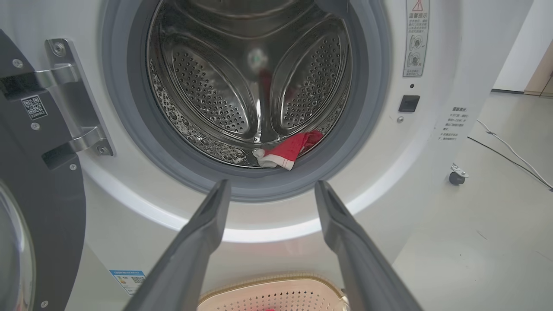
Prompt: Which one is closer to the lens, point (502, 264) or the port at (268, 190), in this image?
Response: It looks like the port at (268, 190) is nearer.

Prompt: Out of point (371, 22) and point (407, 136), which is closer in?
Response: Point (371, 22), by the look of it.

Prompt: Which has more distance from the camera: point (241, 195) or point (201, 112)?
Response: Point (201, 112) is the farther one.

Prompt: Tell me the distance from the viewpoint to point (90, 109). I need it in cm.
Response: About 24.3 centimetres from the camera.

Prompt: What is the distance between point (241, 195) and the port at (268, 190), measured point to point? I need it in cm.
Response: It's about 4.4 centimetres.

